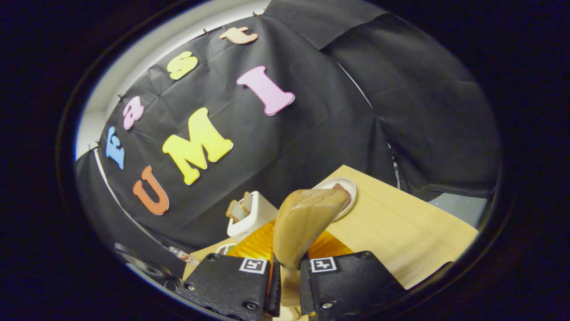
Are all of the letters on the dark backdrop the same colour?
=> No, the letters are in several different colours.
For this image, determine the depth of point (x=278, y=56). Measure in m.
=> approx. 0.587 metres
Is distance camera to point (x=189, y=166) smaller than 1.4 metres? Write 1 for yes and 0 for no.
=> 1
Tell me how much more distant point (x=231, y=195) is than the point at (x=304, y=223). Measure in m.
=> approx. 0.596 metres
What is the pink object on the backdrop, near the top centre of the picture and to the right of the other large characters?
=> A letter I.
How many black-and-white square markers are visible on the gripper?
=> There are two black-and-white square markers on the gripper.
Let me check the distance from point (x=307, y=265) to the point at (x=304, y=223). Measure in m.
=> approx. 0.037 metres
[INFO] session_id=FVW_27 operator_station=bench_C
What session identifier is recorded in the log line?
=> FVW_27
